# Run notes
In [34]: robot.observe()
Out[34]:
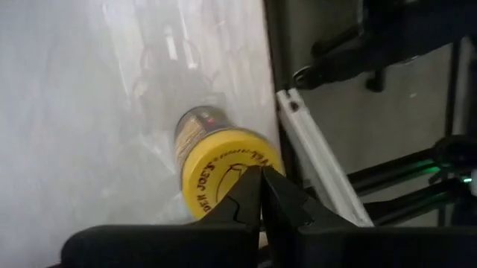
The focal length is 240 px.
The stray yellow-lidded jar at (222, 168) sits 23 millimetres from the gripper's fingertips.
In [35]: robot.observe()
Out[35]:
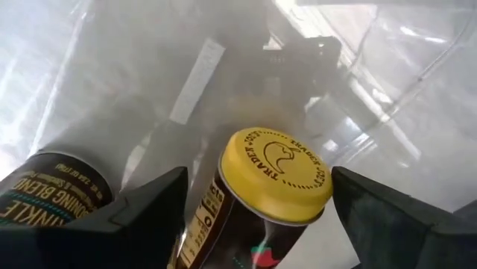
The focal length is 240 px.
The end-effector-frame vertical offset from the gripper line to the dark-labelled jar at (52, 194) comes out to 10 millimetres down.
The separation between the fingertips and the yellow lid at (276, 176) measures 21 millimetres.
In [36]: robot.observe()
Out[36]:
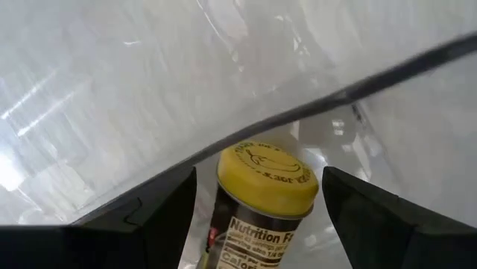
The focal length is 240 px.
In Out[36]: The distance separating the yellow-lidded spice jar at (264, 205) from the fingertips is 22 millimetres.
